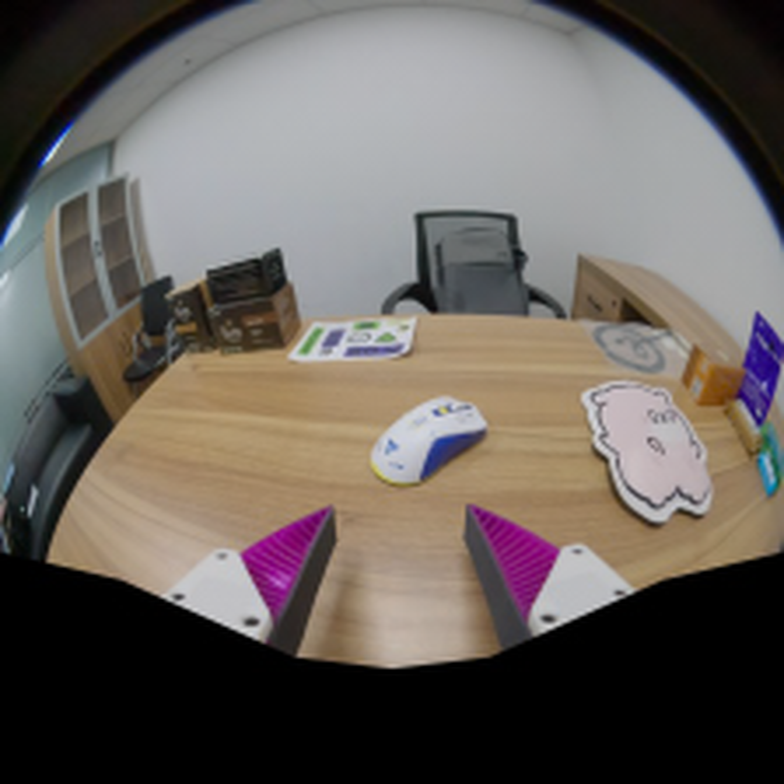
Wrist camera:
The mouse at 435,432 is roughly 6 cm across.
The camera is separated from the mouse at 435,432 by 28 cm.
